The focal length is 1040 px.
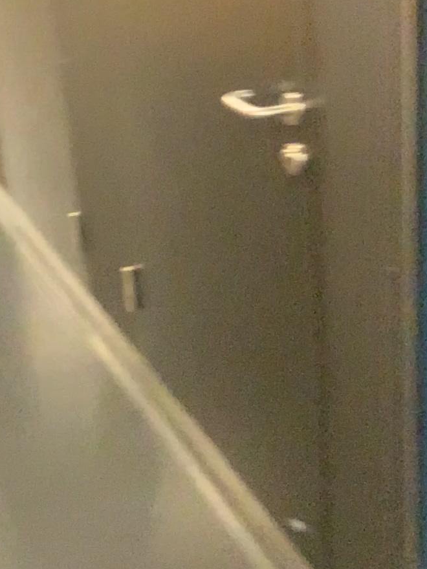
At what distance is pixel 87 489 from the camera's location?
2.50 meters

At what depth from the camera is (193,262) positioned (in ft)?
7.58

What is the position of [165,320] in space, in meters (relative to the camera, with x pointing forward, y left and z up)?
(2.61, 0.12, -0.09)

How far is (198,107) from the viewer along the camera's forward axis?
2092 millimetres

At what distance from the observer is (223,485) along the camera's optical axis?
8.02ft

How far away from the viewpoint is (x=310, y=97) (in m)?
1.62

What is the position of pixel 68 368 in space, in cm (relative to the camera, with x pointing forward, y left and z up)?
(310, 42, -25)

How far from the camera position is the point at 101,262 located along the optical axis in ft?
10.2

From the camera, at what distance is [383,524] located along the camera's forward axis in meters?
1.71

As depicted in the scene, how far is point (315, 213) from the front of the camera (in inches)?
66.3

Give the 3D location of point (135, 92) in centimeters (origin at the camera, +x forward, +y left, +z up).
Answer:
(246, 18, 46)

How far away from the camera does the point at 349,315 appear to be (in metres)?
1.64
